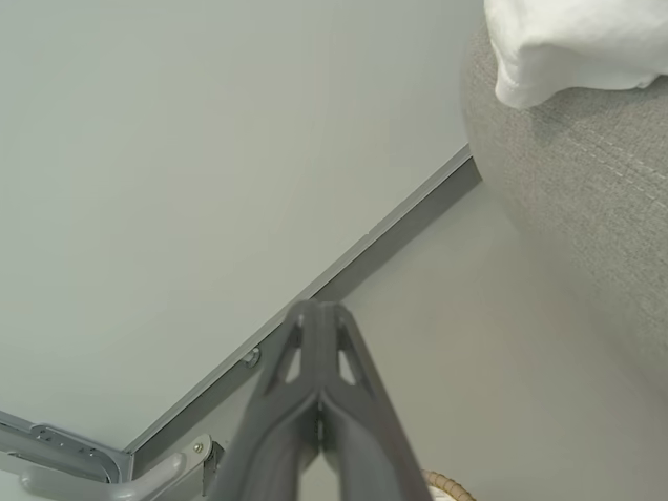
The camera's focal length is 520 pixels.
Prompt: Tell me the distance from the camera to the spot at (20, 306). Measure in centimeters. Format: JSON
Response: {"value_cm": 68.1}

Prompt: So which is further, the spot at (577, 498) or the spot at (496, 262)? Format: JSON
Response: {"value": "spot at (496, 262)"}

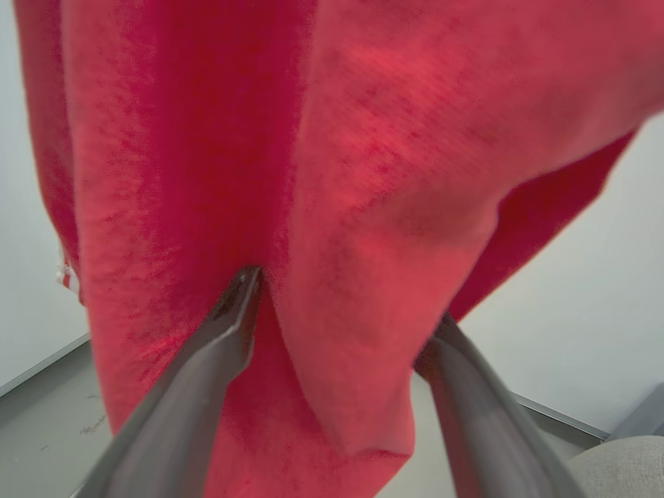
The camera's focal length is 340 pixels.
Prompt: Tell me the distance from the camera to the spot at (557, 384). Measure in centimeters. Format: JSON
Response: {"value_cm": 60.4}

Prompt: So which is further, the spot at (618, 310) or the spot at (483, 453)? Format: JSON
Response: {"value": "spot at (618, 310)"}

